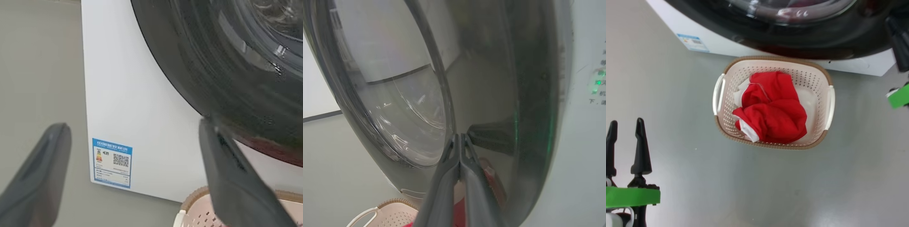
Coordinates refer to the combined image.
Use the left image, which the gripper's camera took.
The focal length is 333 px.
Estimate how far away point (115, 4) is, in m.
0.366
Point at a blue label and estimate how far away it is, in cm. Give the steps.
Pixel: (112, 161)
Opposite edges: (92, 163), (131, 164)
Size in pixels = sqrt((131 - 92)**2 + (164 - 163)**2) = 39 px
Physical size ~ 6.5 cm
Depth = focal length * physical size / size in pixels = 333 * 6.5 / 39 = 55.5 cm
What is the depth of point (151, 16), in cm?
33.5
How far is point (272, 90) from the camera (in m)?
0.362
